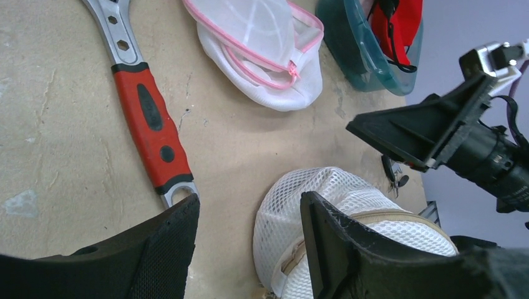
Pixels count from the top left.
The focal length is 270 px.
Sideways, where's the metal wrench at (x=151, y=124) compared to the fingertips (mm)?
Something like 87 millimetres left.

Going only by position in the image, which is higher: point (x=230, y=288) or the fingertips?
The fingertips are higher in the image.

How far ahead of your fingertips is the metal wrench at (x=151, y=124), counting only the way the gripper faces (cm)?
8.1 centimetres.

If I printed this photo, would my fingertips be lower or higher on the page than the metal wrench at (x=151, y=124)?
The fingertips are lower in the photo.

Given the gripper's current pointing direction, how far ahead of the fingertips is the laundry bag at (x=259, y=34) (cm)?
That'd be 19.6 centimetres.

